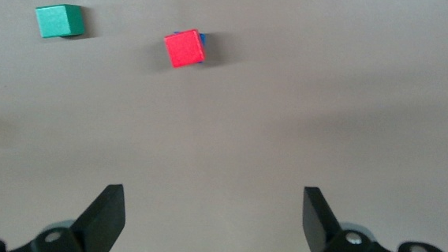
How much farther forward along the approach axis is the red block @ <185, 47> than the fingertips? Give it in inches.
12.4 inches
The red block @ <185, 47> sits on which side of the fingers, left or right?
Left
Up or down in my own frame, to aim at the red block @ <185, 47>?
Up
